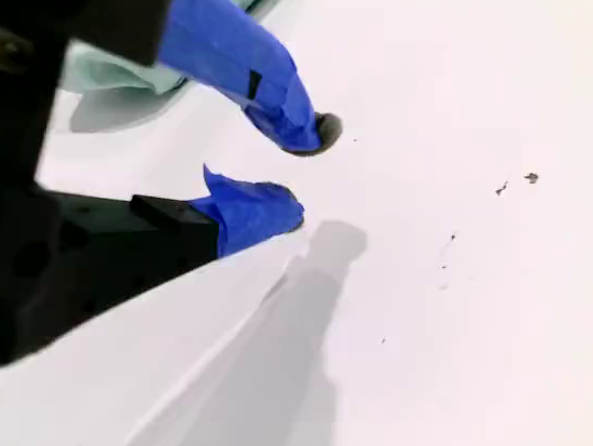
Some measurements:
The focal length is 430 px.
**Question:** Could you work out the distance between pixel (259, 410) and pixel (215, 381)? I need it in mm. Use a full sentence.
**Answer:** The straight-line distance between pixel (259, 410) and pixel (215, 381) is 15 millimetres.

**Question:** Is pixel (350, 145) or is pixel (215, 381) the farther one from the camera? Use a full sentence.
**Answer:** Of pixel (350, 145) and pixel (215, 381), the more remote from the camera is pixel (350, 145).

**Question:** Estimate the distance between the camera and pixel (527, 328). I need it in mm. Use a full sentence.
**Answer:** The distance from the camera to pixel (527, 328) comes out to 75 millimetres.

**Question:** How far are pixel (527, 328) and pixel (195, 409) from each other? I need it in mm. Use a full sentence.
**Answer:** Between pixel (527, 328) and pixel (195, 409), the distance is 74 millimetres.

